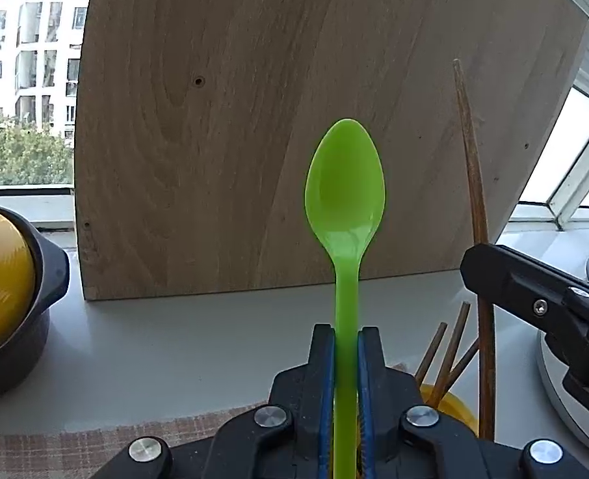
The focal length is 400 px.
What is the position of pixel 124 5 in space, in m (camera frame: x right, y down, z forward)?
(-0.117, -0.152, 0.216)

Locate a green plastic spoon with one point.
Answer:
(345, 191)

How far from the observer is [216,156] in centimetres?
31.2

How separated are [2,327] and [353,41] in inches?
13.25

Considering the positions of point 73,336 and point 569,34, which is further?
point 569,34

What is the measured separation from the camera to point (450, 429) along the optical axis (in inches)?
2.81

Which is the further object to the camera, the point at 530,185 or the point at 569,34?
the point at 530,185

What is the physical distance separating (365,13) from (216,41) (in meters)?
0.12

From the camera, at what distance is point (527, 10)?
0.33 metres

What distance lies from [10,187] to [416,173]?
461 millimetres

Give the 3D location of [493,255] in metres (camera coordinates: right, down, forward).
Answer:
(0.070, 0.006, 0.129)

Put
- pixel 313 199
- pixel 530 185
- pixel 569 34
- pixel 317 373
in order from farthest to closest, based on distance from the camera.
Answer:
pixel 530 185, pixel 569 34, pixel 313 199, pixel 317 373

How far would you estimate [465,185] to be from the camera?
1.487 feet

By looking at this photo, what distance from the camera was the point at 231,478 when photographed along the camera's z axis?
62 millimetres

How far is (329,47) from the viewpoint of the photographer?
0.950ft

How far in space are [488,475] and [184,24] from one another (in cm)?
28.6

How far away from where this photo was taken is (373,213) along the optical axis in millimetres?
138

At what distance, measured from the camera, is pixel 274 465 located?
2.78 inches

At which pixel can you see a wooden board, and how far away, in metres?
(314,73), 0.300 metres
